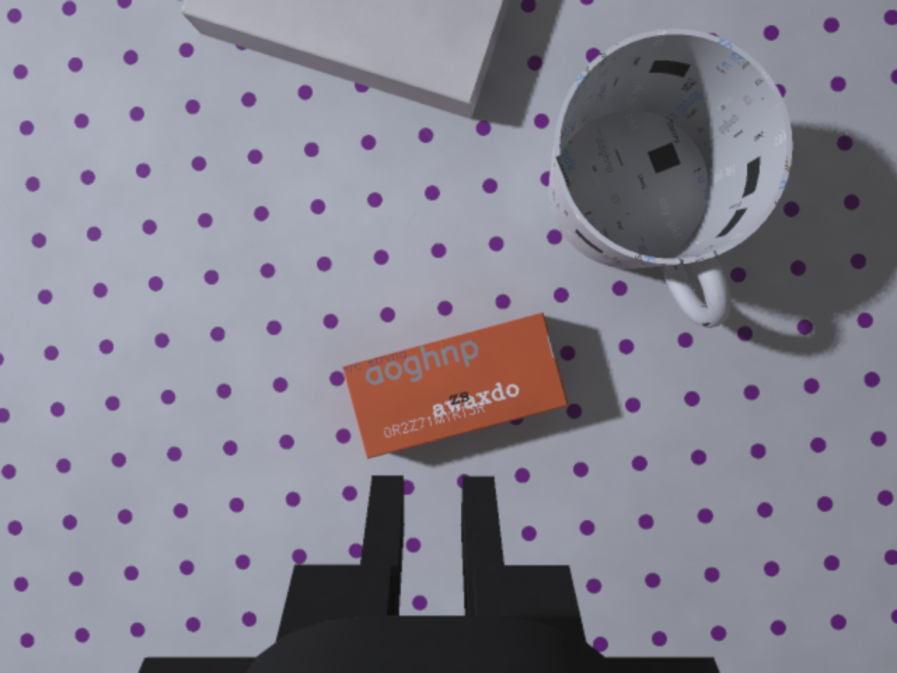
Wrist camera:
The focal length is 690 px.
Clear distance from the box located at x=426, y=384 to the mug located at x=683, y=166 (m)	0.036 meters
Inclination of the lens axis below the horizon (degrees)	88 deg
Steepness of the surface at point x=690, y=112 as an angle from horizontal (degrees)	86 deg
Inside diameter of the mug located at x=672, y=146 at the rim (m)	0.089 meters
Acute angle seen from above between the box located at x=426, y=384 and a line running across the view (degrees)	15 deg
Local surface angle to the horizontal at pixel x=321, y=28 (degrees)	0 deg
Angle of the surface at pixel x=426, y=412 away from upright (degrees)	90 deg
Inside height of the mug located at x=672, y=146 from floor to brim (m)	0.076 meters
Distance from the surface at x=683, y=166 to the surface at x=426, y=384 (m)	0.170 meters
